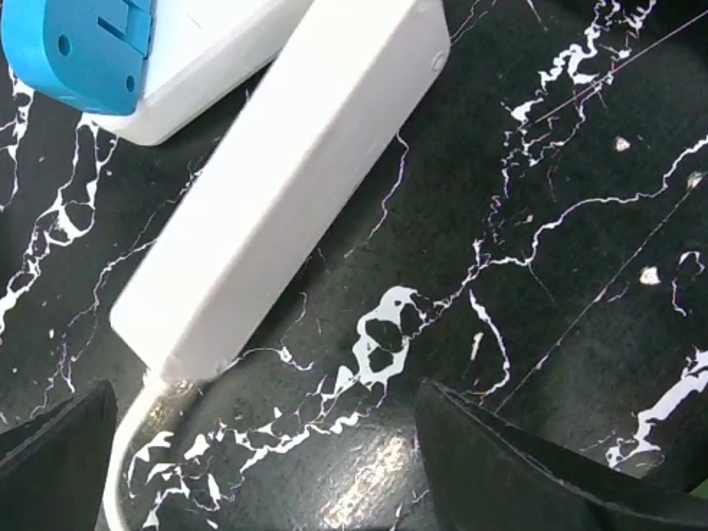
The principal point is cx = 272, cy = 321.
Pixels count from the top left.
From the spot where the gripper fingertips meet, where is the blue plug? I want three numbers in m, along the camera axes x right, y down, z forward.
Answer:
(-0.060, -0.112, 0.027)
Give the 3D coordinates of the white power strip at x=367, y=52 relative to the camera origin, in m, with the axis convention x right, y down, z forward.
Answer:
(0.030, -0.084, 0.175)
